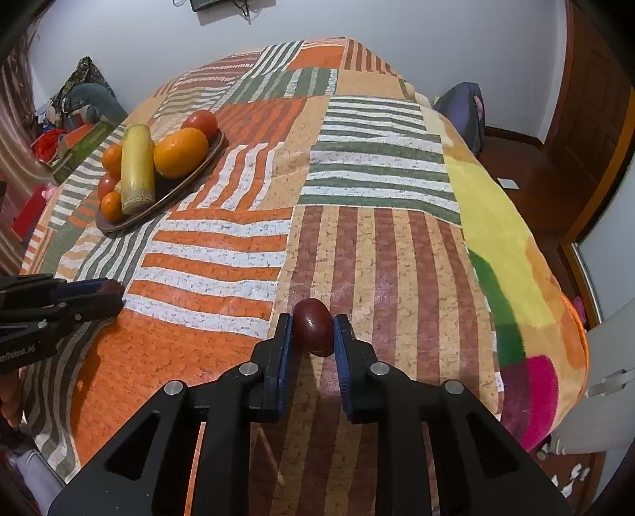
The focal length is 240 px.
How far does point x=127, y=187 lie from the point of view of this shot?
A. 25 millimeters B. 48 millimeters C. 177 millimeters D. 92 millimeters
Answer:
C.
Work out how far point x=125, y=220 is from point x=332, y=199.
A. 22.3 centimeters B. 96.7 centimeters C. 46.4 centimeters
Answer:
A.
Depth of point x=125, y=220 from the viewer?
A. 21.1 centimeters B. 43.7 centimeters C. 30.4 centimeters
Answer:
A.
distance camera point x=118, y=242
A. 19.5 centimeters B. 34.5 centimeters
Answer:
A.
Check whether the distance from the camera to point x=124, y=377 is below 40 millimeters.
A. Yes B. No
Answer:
B.
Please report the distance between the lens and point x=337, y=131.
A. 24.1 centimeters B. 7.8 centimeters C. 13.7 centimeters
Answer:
A.
